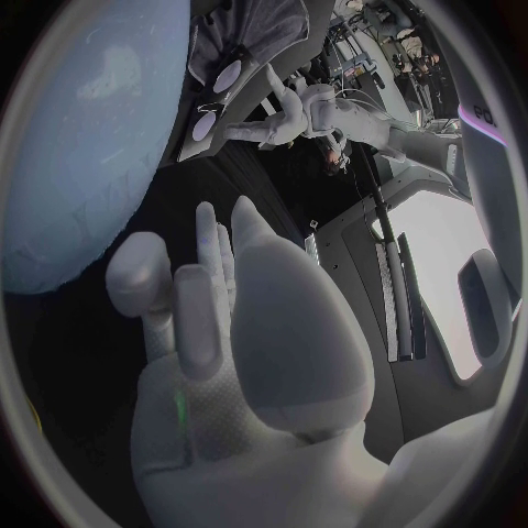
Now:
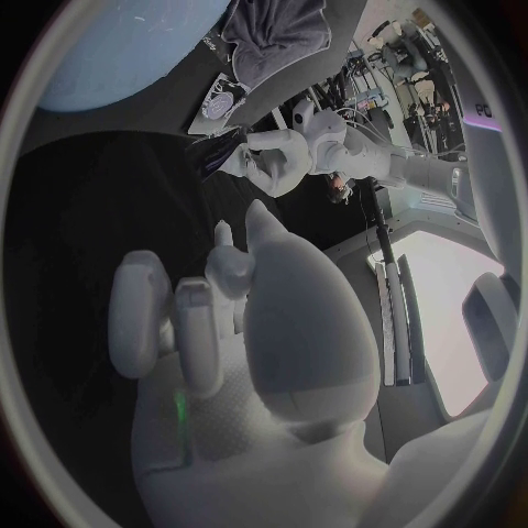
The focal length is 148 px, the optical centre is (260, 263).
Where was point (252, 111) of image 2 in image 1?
[236, 115]
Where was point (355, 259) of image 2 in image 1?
[359, 227]
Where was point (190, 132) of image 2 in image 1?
[180, 159]
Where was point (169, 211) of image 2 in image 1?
[173, 229]
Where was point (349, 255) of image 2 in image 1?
[352, 224]
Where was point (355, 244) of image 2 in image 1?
[357, 214]
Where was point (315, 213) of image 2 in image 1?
[314, 188]
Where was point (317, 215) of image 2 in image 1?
[316, 188]
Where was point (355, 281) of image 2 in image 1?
[361, 249]
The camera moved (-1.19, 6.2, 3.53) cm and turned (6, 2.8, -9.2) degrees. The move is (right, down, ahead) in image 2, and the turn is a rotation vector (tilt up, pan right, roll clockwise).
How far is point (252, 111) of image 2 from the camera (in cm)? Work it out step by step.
Match in image 1: (236, 115)
Lens distortion: too large to triangulate
Estimated depth ~ 46.0 cm
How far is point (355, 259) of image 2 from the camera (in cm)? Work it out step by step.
Match in image 1: (359, 227)
Lens distortion: too large to triangulate
Estimated depth ~ 213.3 cm
